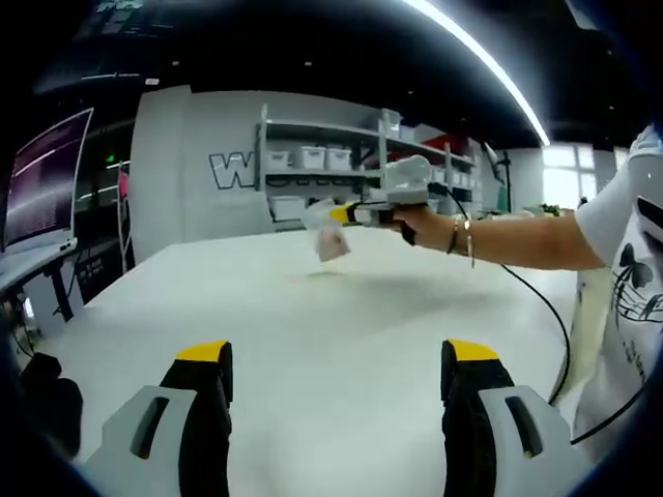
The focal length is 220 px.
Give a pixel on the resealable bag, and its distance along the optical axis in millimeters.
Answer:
[329, 242], 426 millimeters

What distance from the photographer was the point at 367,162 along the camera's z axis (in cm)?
360.9

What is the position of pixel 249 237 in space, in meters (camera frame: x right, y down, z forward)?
(-0.448, -0.055, 1.078)

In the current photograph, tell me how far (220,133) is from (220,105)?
0.474 meters

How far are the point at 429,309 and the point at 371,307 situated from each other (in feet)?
0.283

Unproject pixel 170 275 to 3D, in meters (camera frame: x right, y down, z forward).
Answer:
(-0.426, 0.071, 0.446)

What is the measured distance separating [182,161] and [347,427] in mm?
3308

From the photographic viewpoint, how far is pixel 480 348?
0.284 ft

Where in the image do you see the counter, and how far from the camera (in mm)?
[342, 342], 227 mm

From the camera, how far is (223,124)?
2.499 m

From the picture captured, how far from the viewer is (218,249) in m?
0.800

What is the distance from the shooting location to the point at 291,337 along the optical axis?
23.7cm

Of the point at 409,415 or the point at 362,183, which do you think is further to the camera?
the point at 362,183

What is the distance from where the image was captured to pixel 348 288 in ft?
1.265

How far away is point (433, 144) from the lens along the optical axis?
13.745 feet

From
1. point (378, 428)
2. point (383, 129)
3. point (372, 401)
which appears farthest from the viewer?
point (383, 129)

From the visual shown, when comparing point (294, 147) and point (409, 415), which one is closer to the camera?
point (409, 415)

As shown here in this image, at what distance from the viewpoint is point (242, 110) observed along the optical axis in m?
2.587

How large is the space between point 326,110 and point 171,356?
3.860m
